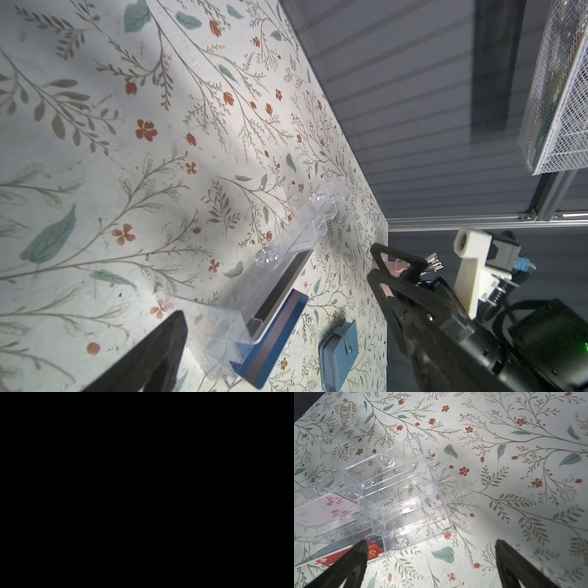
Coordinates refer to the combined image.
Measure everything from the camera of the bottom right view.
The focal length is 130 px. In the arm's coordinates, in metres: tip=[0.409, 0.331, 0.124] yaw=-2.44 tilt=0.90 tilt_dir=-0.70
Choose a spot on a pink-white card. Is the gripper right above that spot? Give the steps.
Pink-white card: at (320, 510)
Where the gripper would land: (446, 540)
Error right in the picture ≈ -0.153 m
Error up in the picture ≈ 0.036 m
Picture right, in the arm's axes = (cos(yaw), sin(yaw)) = (cos(-2.44), sin(-2.44)) = (-0.764, -0.645)
Picture up, in the arm's axes = (-sin(yaw), cos(yaw)) = (0.645, -0.764)
Move = error right × picture right + error up × picture up = -0.153 × (-0.764, -0.645) + 0.036 × (0.645, -0.764) = (0.140, 0.071) m
New position = tip + move = (0.409, 0.331) + (0.140, 0.071) = (0.549, 0.402) m
Length of the move = √(0.140² + 0.071²) = 0.157 m
Lined up (within 0.02 m)? 0.157 ≥ 0.02, so no
